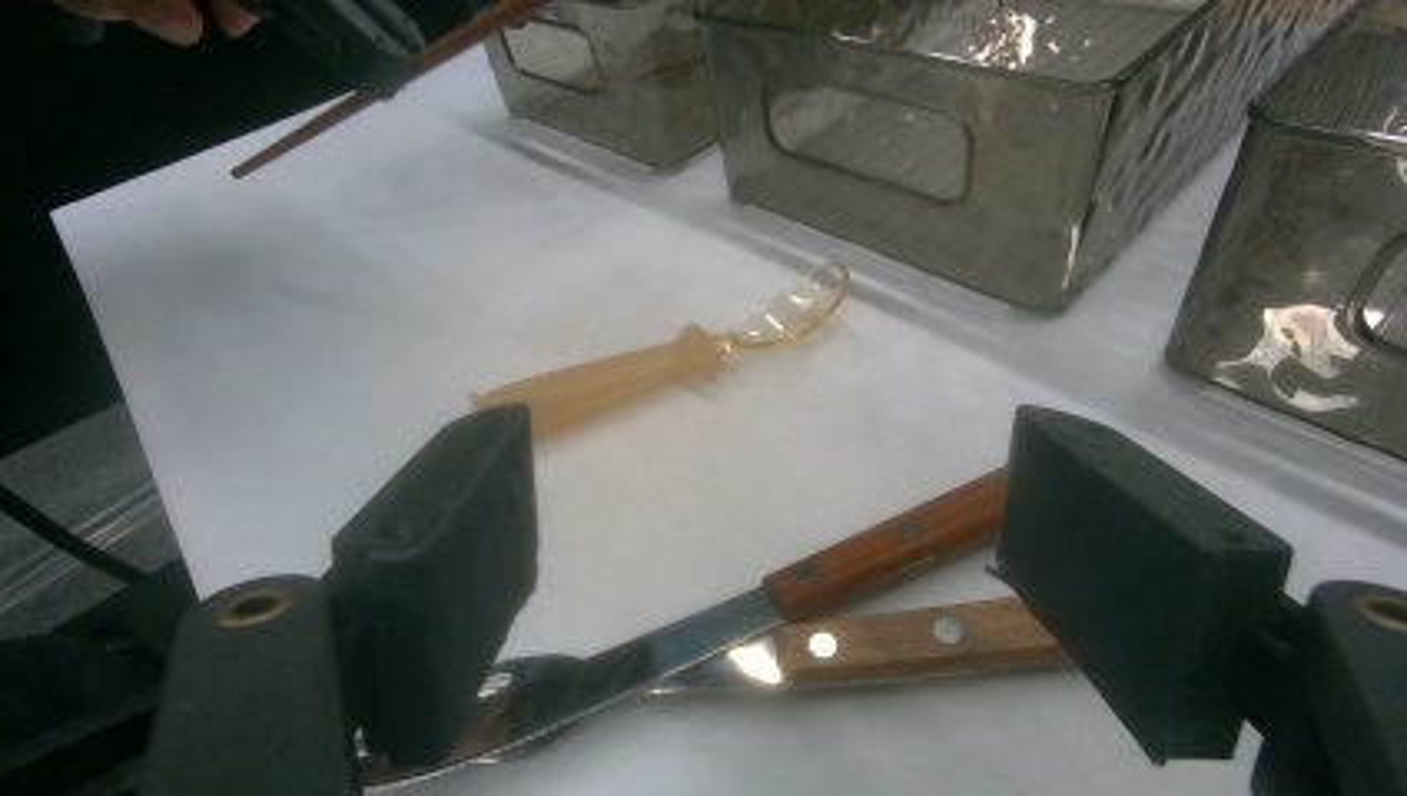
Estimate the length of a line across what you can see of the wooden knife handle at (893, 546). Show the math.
True size ~ 1.4 cm
Endpoints: (883, 525), (908, 579)
Apparent size = sqrt((908 - 883)**2 + (579 - 525)**2) = 60 px
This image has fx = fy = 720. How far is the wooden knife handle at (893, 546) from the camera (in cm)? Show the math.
Depth = focal length * true size / apparent size = 720 * 1.4 / 60 = 16.8 cm
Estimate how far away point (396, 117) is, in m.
0.443
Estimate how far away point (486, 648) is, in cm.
8.1
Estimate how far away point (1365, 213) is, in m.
0.150
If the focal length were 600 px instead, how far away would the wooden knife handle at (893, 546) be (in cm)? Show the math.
Depth = focal length * true size / apparent size = 600 * 1.4 / 60 = 14.0 cm
